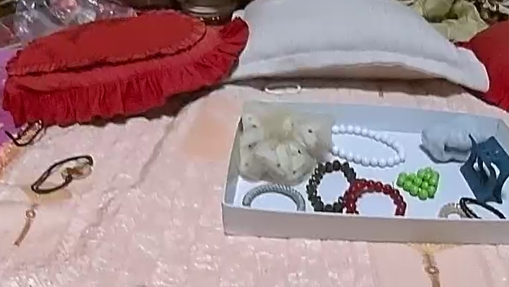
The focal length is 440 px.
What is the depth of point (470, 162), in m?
0.426
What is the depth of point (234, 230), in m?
0.376
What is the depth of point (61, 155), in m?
0.499
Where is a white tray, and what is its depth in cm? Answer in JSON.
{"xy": [386, 230], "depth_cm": 35.4}
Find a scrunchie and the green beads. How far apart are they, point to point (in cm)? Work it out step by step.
Scrunchie: at (286, 149), depth ≈ 43.0 cm
Green beads: at (421, 182), depth ≈ 41.2 cm
Gap across the image ≈ 14.0 cm
Depth gap = 43.0 − 41.2 = 1.8 cm
Distance = √(gap across the image² + depth gap²) = √(14.0² + 1.8²) = 14.1 cm
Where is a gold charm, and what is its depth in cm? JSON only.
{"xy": [28, 222], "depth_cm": 40.3}
